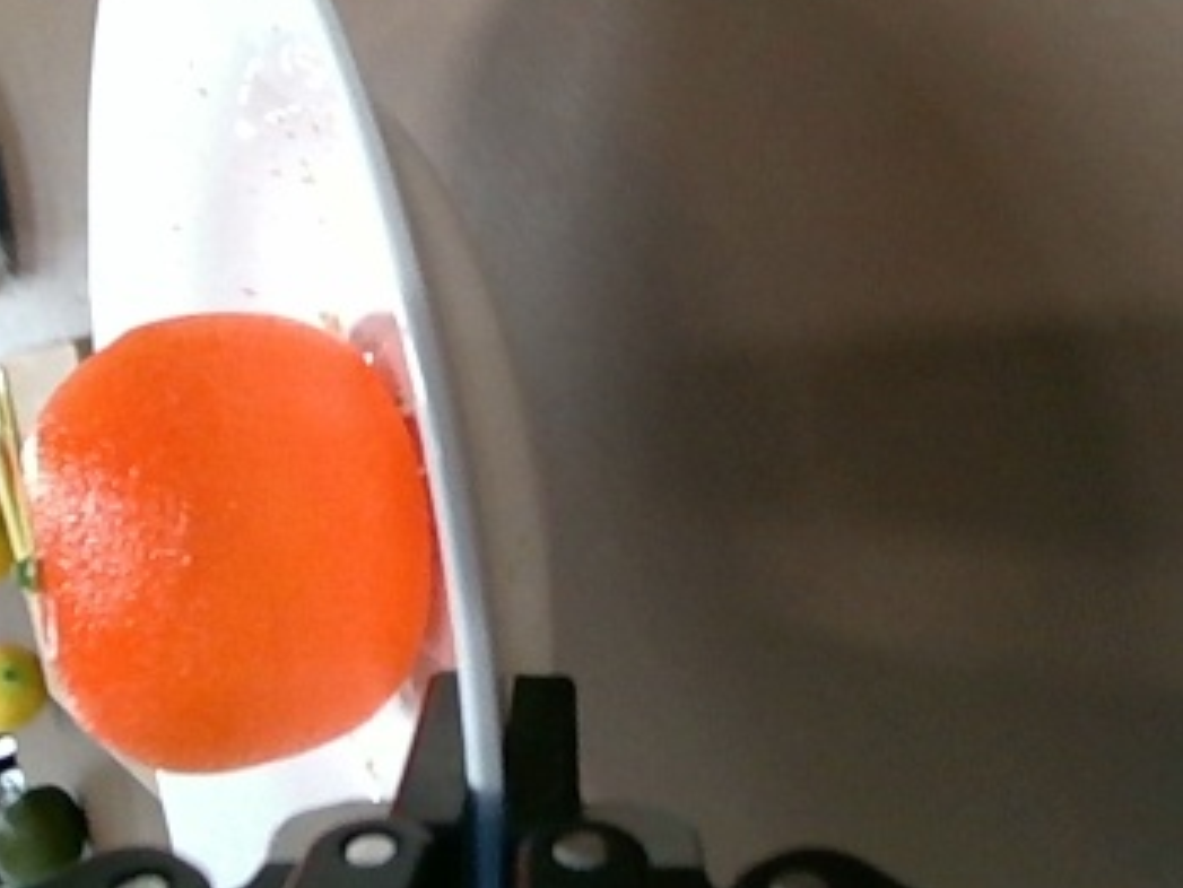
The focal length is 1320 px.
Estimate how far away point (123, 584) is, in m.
0.173
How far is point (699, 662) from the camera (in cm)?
26.5
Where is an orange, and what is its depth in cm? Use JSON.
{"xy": [232, 510], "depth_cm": 17.6}
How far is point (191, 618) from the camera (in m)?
0.172
